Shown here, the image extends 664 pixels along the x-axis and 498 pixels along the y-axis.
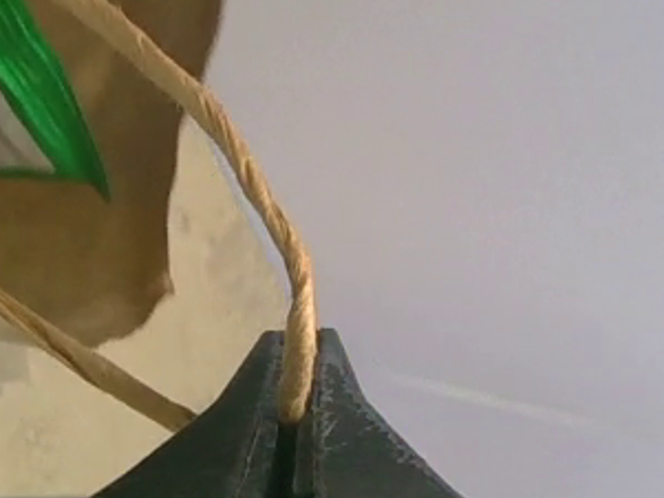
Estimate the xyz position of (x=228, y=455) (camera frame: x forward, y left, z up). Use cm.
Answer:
(9.0, 1.1, -2.1)

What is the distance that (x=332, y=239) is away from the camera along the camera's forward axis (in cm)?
90.4

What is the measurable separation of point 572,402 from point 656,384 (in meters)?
0.130

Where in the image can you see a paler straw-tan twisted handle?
[89,3]

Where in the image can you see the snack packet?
[3,56]

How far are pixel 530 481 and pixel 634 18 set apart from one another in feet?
2.188

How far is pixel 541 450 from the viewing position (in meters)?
1.065

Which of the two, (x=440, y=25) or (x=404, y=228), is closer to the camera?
(x=440, y=25)

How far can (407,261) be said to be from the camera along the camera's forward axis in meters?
0.888

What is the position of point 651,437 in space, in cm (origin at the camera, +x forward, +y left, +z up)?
(104.3, -38.8, -22.8)

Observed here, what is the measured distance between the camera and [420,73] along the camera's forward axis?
648 mm

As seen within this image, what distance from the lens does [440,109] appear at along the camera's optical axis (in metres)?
0.675

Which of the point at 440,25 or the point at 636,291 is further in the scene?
the point at 636,291

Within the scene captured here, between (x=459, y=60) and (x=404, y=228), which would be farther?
(x=404, y=228)

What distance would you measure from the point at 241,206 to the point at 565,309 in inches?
13.49

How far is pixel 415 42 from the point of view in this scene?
622mm

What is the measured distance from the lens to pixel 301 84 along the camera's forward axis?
706 millimetres

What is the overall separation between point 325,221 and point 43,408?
34.1 cm

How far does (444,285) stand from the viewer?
90.7cm
